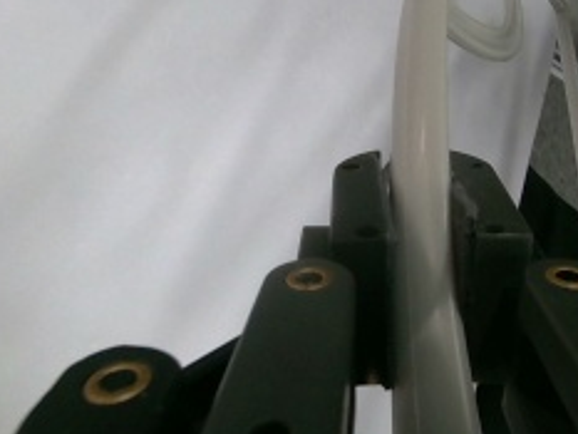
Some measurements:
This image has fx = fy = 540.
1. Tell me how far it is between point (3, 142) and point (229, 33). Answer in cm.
about 12.2 cm
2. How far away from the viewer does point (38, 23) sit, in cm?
about 27.5 cm
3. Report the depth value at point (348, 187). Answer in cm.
about 10.5 cm
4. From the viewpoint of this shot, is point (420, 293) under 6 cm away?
nope
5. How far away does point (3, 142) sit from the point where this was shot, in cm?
about 25.0 cm
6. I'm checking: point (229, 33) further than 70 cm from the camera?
nope
